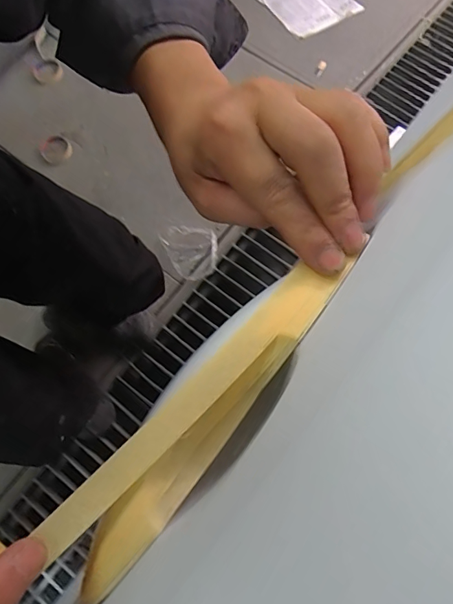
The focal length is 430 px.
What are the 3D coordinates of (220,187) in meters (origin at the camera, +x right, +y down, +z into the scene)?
(-0.003, -0.062, 0.235)

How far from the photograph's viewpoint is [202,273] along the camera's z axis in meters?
1.147

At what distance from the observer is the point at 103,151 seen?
128.0cm

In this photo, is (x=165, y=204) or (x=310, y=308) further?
(x=165, y=204)

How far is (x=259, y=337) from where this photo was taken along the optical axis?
20.1 centimetres

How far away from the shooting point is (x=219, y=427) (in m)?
0.208

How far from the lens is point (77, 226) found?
59.7 cm

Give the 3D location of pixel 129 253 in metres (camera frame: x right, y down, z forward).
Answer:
(-0.143, -0.071, 0.638)

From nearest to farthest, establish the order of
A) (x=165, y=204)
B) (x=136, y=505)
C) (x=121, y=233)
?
(x=136, y=505) < (x=121, y=233) < (x=165, y=204)

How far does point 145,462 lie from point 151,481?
1.1 centimetres

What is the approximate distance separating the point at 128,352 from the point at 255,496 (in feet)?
2.056

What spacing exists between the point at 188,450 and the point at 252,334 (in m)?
0.062

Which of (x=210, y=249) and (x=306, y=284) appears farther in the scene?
(x=210, y=249)

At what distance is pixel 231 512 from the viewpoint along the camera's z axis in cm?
51.3

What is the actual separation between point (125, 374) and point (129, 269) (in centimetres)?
51.4

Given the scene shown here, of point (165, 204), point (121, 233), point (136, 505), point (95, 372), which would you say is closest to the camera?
point (136, 505)

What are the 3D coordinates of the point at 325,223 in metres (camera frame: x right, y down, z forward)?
(0.047, -0.037, 0.206)

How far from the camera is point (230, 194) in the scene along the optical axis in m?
0.234

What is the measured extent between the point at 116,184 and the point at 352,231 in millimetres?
1160

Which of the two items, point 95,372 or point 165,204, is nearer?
point 95,372

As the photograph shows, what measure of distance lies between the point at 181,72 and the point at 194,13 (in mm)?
52

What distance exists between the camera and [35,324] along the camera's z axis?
113.9 cm

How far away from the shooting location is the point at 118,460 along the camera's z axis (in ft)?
0.619
